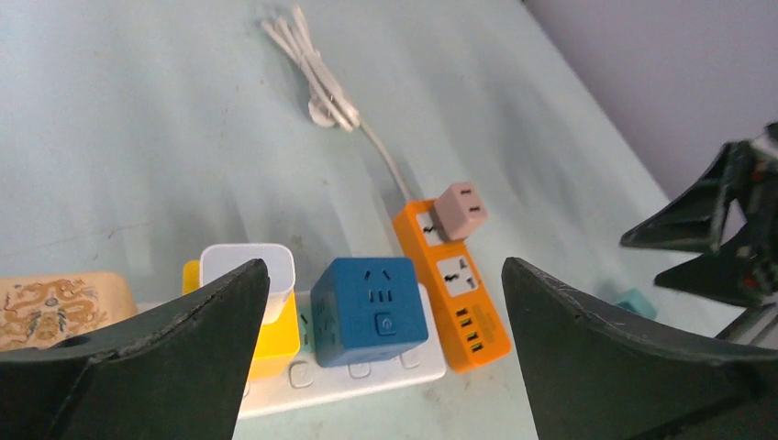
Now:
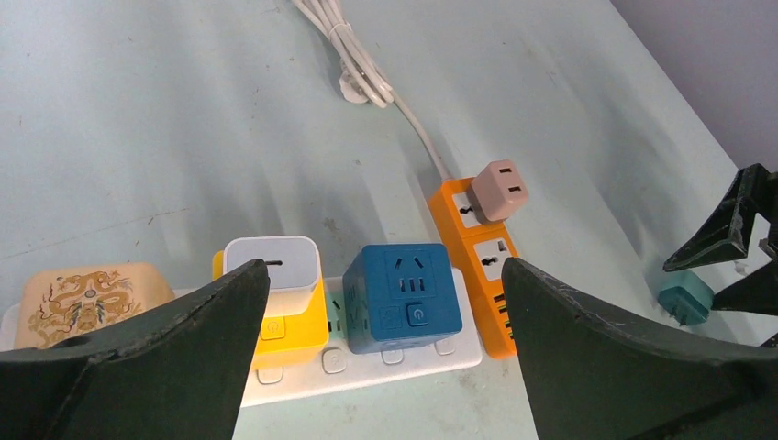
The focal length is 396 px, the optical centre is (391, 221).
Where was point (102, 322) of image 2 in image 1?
[63, 331]
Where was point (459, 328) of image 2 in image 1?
[425, 338]
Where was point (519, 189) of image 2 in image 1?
[479, 209]
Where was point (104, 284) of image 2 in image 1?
[67, 293]
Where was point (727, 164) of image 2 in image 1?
[658, 193]
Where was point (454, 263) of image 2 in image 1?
[419, 277]
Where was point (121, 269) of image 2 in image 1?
[85, 277]
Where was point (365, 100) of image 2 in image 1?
[333, 123]
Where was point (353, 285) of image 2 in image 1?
[322, 299]
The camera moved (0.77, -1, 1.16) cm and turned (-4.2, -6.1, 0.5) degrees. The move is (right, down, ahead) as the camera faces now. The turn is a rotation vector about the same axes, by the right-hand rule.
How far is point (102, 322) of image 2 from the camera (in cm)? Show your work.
Same point in image 1: (63, 331)
Lens distortion: small
Corrected for the turn = (63, 331) rotated by (4.2, 6.1, -0.5) degrees = (134, 296)
Disparity in x = 134 − 102 = 32 px
Pixels from centre = 134 − 391 = -257 px
Depth = (focal length × move right − pixels from centre × move ahead) / disparity = (396 × 0.77 − (-257) × 1.16) / 32 = (304.92 − (-298.12)) / 32 = 603.04 / 32 = 18.8 cm
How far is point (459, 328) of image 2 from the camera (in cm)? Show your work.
Same point in image 1: (425, 338)
Lens distortion: small
Corrected for the turn = (425, 338) rotated by (4.2, 6.1, -0.5) degrees = (468, 308)
Disparity in y = 308 − 328 = -20 px
Pixels from centre = 308 − 221 = 87 px
Depth = (focal length × move down − pixels from centre × move ahead) / disparity = (396 × (-1) − 87 × 1.16) / (-20) = (-396 − 100.92) / (-20) = -496.92 / (-20) = 24.8 cm
